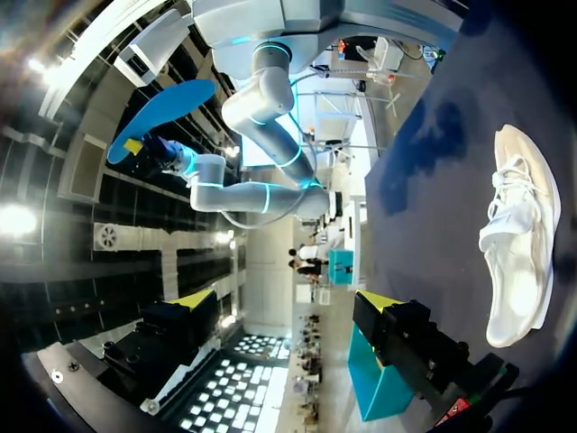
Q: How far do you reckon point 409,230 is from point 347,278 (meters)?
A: 1.08 m
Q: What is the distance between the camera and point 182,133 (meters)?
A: 4.05 m
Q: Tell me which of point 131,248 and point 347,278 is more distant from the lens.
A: Point 131,248
